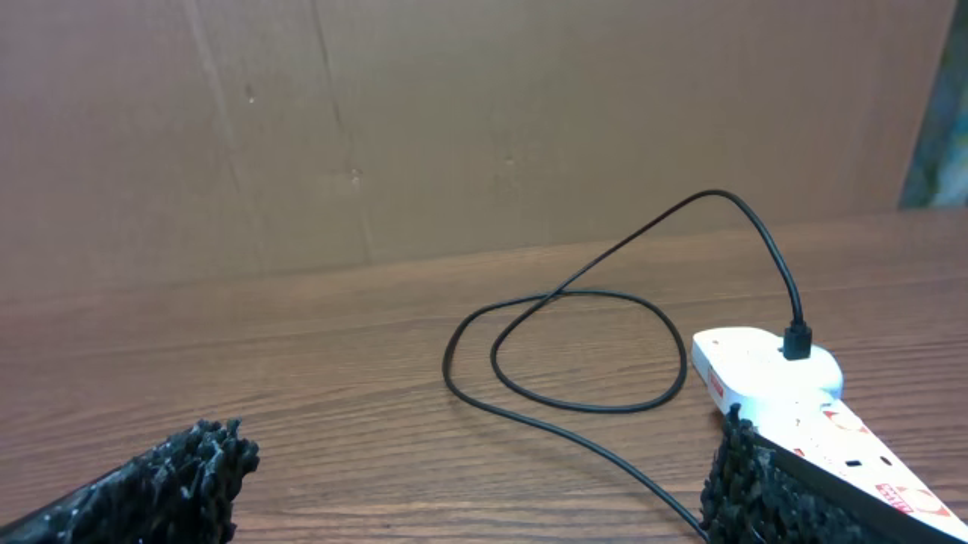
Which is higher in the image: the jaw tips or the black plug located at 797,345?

In the image, the black plug located at 797,345 appears higher than the jaw tips.

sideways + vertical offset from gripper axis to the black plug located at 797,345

You'd move 18.5 cm to the right and 8.7 cm down.

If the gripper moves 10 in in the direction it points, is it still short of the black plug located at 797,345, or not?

no

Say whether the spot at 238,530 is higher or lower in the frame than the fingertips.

In the frame, the spot at 238,530 appears lower than the fingertips.

